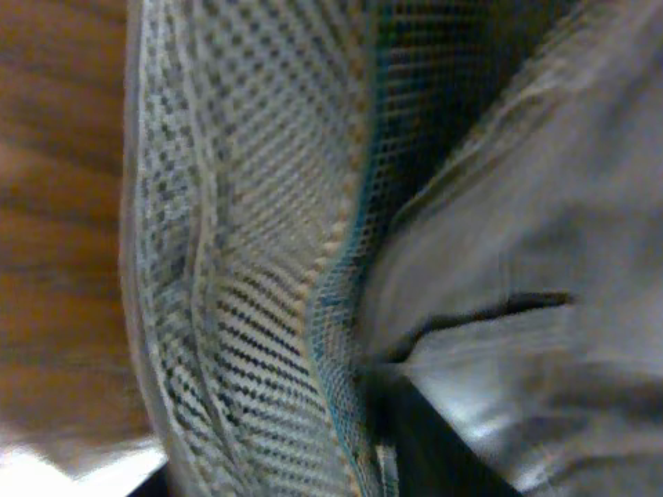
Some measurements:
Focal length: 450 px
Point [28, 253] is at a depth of three inches.
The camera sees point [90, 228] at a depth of three inches.
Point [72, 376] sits three inches from the camera.
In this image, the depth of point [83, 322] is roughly three inches.
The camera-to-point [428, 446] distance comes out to three inches.
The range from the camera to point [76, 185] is three inches.
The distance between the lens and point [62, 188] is three inches.
